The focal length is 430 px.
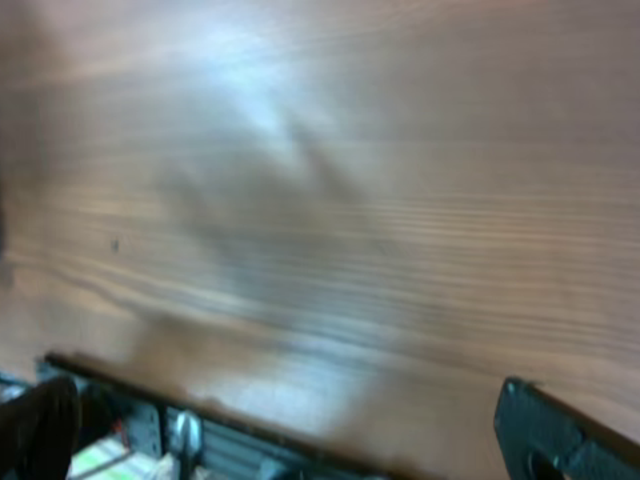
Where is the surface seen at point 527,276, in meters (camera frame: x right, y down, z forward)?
(0.137, 0.024, 0.298)

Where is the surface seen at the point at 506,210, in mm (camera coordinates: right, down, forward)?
(123, -20, 297)

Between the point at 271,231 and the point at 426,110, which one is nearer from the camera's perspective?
the point at 426,110

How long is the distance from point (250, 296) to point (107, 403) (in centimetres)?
23.1

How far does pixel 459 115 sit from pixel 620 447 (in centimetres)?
26.5

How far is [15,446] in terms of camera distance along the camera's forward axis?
7.0 cm

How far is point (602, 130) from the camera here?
26.8cm

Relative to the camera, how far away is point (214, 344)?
43.0 cm

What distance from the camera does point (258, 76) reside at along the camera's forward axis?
1.192 ft

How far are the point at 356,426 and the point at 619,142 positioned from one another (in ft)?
0.92

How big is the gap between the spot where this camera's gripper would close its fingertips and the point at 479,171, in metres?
0.25

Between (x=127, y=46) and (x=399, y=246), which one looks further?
(x=127, y=46)

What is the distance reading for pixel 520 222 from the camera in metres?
0.29

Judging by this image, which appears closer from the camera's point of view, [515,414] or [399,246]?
[515,414]

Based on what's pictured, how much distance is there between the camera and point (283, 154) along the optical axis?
1.192 ft

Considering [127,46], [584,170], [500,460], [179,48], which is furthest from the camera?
[127,46]

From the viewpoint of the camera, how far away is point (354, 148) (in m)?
0.34

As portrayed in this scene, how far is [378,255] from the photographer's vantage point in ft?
1.12

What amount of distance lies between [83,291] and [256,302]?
0.26 metres

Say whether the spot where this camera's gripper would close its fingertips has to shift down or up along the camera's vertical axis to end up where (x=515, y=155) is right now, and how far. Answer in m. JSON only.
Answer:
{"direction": "up", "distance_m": 0.090}

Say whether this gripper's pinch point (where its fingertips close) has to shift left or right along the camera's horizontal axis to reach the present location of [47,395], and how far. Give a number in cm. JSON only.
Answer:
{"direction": "left", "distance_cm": 4.5}

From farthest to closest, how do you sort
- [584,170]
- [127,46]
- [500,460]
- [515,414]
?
[127,46] > [500,460] > [584,170] > [515,414]

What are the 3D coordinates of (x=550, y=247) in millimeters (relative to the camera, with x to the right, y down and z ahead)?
(148, 5, 289)

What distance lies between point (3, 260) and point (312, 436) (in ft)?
1.68

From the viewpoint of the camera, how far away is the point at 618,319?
0.28 m

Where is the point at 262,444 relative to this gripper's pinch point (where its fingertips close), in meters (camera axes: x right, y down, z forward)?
(-0.048, 0.160, 0.312)

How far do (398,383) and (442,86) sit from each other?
0.740 feet
